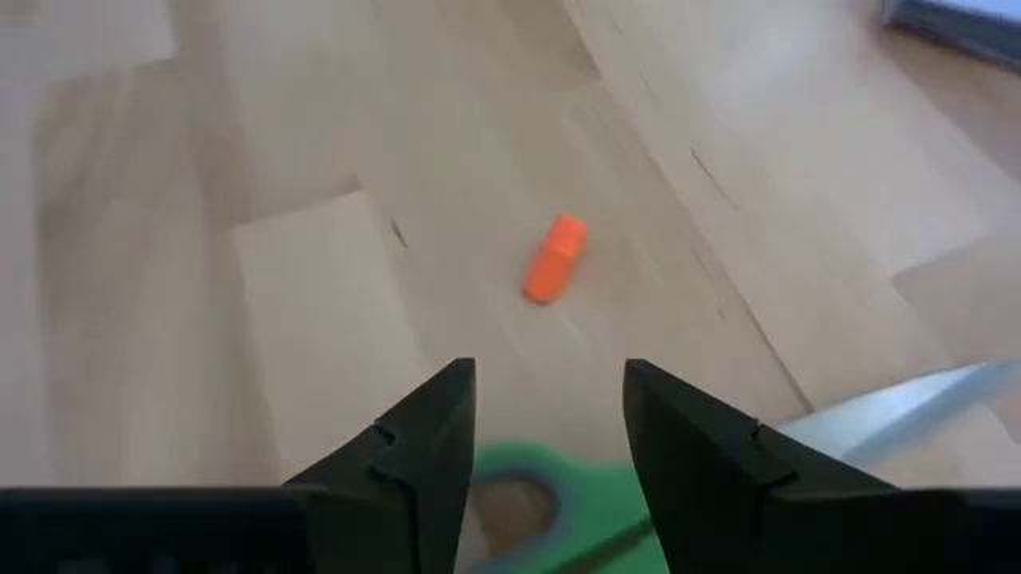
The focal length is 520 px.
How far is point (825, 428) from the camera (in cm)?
12.7
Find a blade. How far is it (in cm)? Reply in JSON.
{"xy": [910, 405], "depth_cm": 13.0}
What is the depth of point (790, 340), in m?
0.14
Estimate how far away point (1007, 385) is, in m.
0.14
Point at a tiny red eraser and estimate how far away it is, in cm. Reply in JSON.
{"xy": [555, 260], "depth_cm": 14.4}
